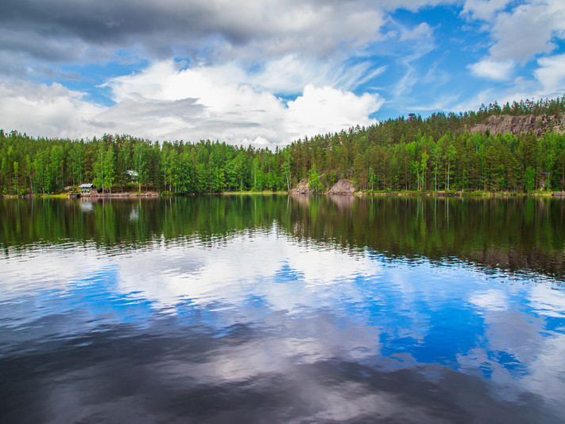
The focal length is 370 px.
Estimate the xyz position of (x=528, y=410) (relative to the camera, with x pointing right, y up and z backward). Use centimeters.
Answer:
(683, -549, -1022)

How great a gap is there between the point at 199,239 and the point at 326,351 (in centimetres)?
2792

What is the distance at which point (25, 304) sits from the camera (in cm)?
1876

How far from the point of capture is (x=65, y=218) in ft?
203

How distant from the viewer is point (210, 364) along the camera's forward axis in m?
12.6

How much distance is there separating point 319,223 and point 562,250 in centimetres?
2909

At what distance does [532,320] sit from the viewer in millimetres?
16455

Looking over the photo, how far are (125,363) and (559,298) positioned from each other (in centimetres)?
2120

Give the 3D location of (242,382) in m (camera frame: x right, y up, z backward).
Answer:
(-1.25, -5.33, -11.44)

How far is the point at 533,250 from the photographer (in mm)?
31970

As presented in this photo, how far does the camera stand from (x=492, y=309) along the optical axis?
59.1 feet

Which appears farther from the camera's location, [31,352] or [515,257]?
[515,257]

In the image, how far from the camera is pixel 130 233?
4407 cm

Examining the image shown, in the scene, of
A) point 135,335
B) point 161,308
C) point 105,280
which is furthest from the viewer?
point 105,280

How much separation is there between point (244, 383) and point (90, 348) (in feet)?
21.6

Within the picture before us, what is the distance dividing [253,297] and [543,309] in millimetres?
14314

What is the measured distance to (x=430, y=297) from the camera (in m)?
19.7

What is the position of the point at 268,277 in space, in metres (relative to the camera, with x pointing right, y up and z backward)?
(-0.89, -4.29, -24.02)

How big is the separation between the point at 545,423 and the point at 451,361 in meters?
3.35

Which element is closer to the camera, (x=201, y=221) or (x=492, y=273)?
(x=492, y=273)

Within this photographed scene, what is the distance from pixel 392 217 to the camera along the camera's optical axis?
61.7 meters

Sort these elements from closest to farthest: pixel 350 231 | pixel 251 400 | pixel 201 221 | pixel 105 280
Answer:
pixel 251 400 → pixel 105 280 → pixel 350 231 → pixel 201 221

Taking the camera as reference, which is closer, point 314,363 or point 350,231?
point 314,363
